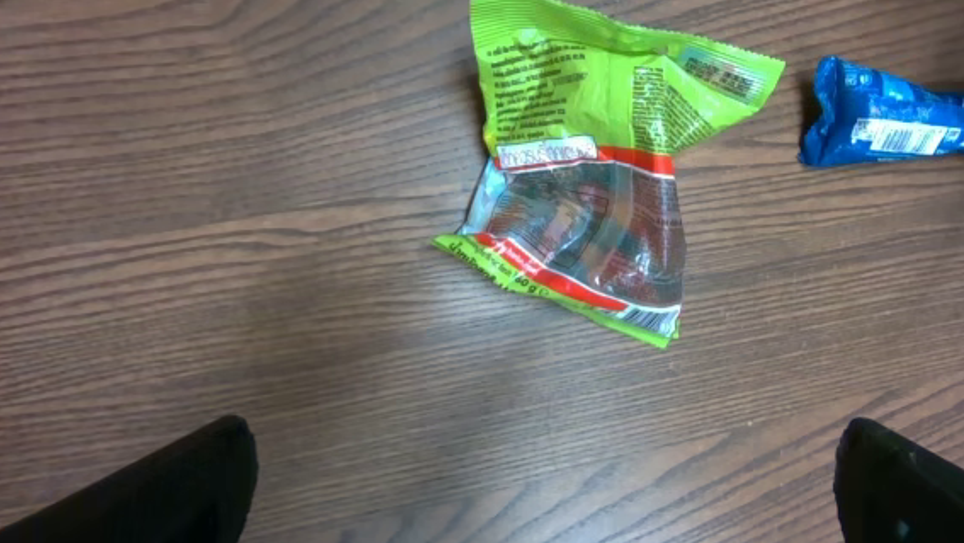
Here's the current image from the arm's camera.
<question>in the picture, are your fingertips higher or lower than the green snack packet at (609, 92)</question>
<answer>Lower</answer>
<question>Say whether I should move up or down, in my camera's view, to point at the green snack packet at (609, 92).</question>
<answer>Up</answer>
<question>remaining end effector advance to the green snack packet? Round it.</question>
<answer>0.18 m</answer>
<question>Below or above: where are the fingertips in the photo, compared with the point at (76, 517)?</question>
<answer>Above</answer>
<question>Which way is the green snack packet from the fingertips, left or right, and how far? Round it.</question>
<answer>0.03 m right</answer>
